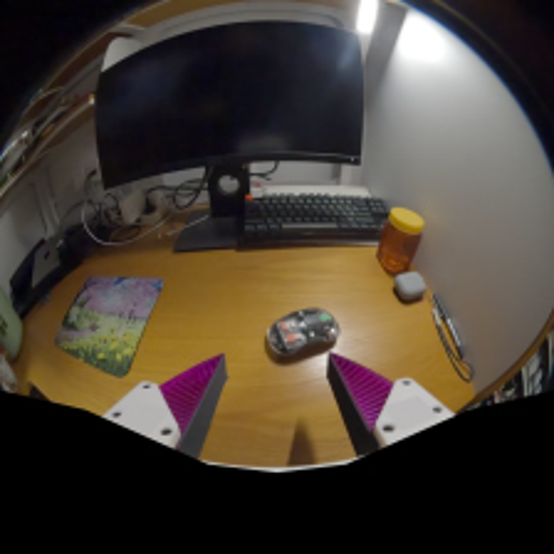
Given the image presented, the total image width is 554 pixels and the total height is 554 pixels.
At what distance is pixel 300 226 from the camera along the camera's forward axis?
429mm

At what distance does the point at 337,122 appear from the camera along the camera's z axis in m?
0.313

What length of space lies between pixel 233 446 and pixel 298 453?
2.98 inches

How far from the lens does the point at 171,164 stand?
0.338 m

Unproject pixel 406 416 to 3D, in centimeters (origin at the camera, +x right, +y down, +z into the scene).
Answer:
(5.6, 6.1, 6.5)

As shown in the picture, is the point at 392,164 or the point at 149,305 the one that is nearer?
the point at 149,305

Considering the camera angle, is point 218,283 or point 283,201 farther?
point 283,201

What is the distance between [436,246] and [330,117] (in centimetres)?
31.6

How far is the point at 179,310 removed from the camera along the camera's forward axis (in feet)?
1.107

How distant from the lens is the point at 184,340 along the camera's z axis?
0.975 ft

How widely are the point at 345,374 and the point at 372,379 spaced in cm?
1.9

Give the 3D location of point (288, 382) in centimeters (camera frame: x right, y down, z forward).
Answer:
(1.4, 13.7, 25.6)

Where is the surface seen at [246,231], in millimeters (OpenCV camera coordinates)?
(-62, -89, 421)

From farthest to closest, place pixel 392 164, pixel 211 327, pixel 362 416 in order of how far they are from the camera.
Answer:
pixel 392 164 > pixel 211 327 > pixel 362 416

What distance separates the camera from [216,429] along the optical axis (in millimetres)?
206

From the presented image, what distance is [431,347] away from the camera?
0.277 metres

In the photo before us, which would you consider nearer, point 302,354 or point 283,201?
point 302,354

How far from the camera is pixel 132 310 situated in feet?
1.074

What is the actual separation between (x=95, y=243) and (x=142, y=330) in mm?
467

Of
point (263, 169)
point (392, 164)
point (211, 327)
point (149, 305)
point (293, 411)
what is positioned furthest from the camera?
point (263, 169)

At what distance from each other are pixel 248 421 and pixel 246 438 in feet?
0.079

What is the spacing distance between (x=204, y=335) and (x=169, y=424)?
248 mm

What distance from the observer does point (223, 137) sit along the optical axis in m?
0.321
